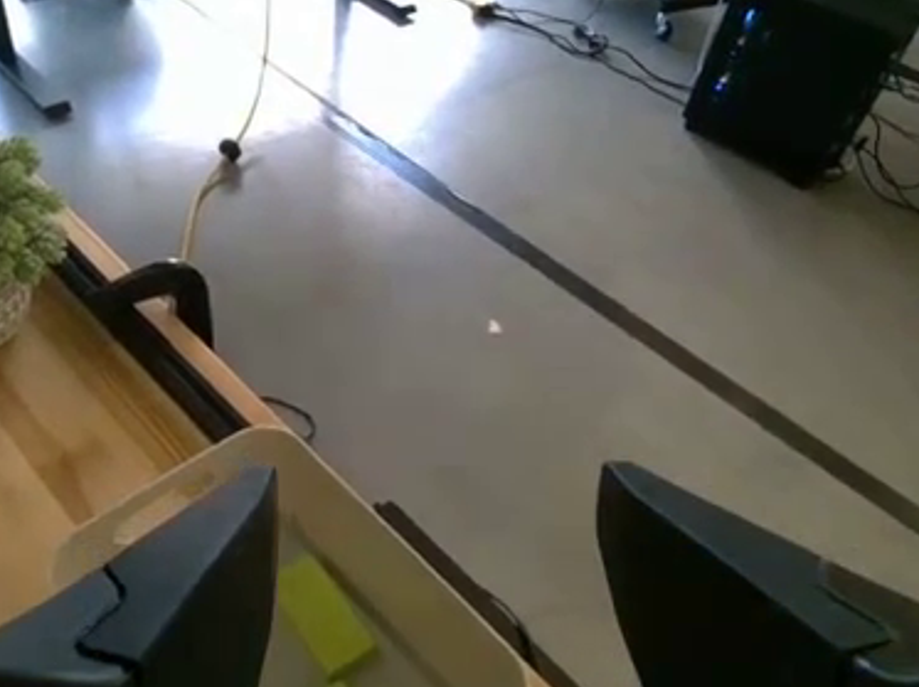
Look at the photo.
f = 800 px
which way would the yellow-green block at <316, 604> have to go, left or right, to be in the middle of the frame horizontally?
right
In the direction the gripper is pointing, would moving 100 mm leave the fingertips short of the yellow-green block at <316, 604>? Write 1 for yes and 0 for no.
1
